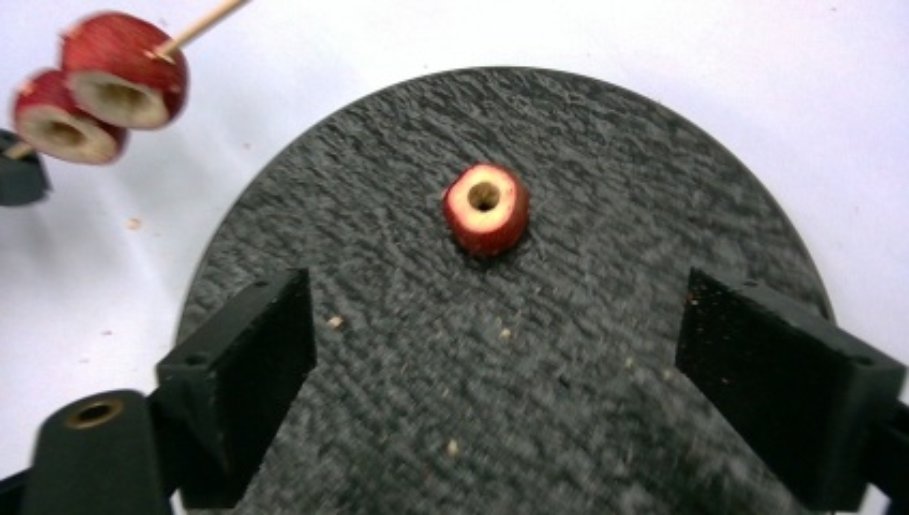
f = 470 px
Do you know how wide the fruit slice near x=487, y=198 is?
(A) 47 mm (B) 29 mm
(B)
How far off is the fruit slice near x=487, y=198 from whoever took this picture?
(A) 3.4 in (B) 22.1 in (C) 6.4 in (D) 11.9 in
(C)
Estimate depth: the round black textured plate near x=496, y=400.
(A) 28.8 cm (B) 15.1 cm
(B)
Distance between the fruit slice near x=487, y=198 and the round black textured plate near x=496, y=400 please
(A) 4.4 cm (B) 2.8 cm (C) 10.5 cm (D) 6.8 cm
(D)
